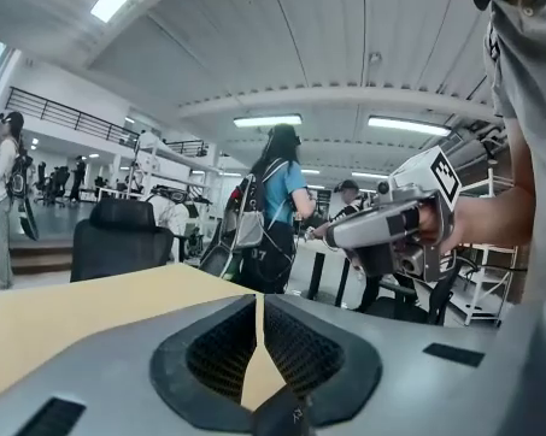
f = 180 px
**Point (370, 105) is how far from the camera? I need it in m.**
2.13 m

**which of point (392, 86) and point (374, 310) does the camera see from farther away**
point (392, 86)

**From where this photo was taken, how far away is point (103, 231)? I need it in m.**
0.70 m

**Along the viewing direction, how far away is point (188, 292)? I need it in m.**
0.58 m

**Quick one: point (228, 117) or point (216, 63), which is farther out from the camera?**
point (228, 117)

